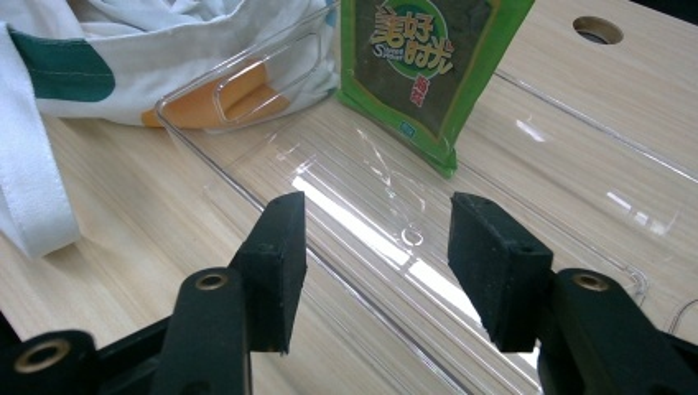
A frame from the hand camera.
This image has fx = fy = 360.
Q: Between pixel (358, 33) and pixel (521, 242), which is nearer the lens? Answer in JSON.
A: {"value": "pixel (521, 242)"}
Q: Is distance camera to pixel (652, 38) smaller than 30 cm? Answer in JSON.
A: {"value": false}
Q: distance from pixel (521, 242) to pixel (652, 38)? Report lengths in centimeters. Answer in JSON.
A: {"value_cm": 43.3}
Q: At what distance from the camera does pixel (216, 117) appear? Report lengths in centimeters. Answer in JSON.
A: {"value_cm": 25.2}
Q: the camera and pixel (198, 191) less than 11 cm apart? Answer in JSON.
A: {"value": false}
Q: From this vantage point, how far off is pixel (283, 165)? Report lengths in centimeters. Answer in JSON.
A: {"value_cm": 25.9}
